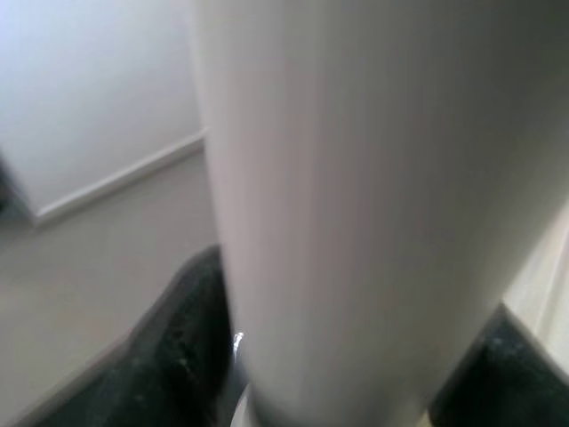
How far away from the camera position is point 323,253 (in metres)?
0.052

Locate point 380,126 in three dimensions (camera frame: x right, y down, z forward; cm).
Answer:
(1.1, -1.0, 4.2)

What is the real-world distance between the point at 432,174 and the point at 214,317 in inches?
1.74

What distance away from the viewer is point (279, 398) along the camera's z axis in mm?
67

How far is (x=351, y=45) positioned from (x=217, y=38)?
0.016m

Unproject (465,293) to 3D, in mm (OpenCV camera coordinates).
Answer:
(30, 14, 60)

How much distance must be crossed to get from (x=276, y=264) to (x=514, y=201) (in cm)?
3.8

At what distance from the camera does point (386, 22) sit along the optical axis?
3.7cm

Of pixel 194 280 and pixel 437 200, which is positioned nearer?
pixel 437 200

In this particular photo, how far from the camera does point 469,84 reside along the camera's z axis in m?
0.040

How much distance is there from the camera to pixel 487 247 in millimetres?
57

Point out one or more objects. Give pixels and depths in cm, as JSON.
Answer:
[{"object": "pale tube", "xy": [356, 213], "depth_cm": 4.8}]

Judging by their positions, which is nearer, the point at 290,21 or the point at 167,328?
the point at 290,21

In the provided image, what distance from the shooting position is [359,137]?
1.68 inches

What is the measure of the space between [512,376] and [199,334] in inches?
2.08

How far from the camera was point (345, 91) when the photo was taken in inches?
1.60

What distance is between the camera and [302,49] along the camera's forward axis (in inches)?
1.57
